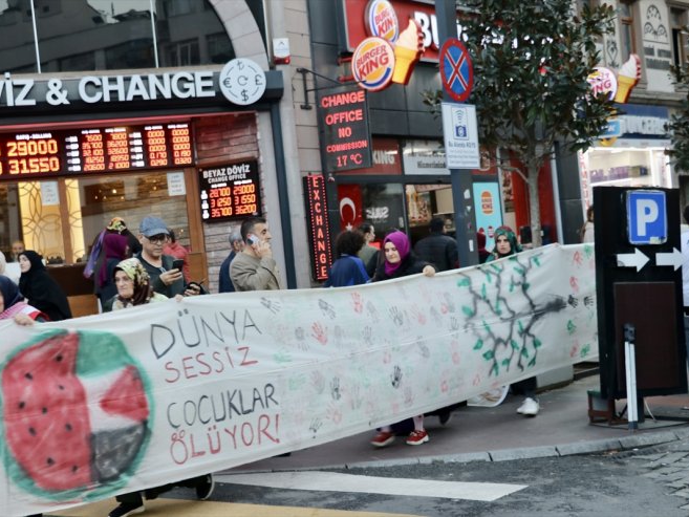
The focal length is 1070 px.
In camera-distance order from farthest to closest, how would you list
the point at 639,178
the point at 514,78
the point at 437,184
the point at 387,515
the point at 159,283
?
the point at 639,178, the point at 437,184, the point at 514,78, the point at 159,283, the point at 387,515

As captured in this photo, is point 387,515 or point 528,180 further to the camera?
point 528,180

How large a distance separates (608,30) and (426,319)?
8578mm

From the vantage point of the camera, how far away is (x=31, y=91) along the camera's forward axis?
14485 millimetres

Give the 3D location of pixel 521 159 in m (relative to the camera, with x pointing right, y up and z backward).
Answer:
(2.90, 1.61, -17.60)

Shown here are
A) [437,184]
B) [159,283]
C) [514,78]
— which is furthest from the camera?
[437,184]

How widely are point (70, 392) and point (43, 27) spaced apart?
990cm

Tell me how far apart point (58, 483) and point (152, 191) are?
412 inches

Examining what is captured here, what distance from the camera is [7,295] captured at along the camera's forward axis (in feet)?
23.0

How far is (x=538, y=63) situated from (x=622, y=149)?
1036 centimetres

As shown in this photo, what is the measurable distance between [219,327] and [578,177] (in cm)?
1750

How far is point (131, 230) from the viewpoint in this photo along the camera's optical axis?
52.9 ft

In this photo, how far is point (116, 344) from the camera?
6650 millimetres

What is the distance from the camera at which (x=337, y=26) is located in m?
17.4

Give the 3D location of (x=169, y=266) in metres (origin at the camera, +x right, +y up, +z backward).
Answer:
(-1.51, -0.07, -9.25)

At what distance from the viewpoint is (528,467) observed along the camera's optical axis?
304 inches

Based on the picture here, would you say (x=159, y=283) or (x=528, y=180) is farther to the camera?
(x=528, y=180)

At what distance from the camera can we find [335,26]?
57.2ft

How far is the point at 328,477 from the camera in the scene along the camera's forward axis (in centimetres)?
779

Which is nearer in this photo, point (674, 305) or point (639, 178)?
point (674, 305)

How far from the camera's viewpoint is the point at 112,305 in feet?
24.4

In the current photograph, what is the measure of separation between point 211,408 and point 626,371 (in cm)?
348

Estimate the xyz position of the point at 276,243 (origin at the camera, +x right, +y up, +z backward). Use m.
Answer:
(-1.02, 0.22, -16.10)
